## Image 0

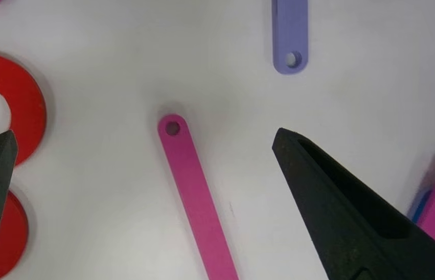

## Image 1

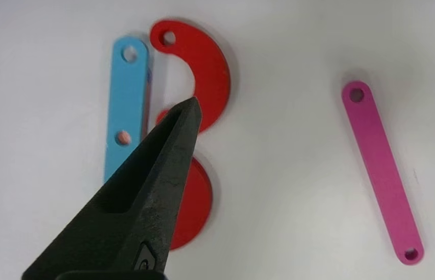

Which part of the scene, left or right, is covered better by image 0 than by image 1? right
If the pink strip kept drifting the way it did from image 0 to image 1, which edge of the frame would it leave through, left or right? right
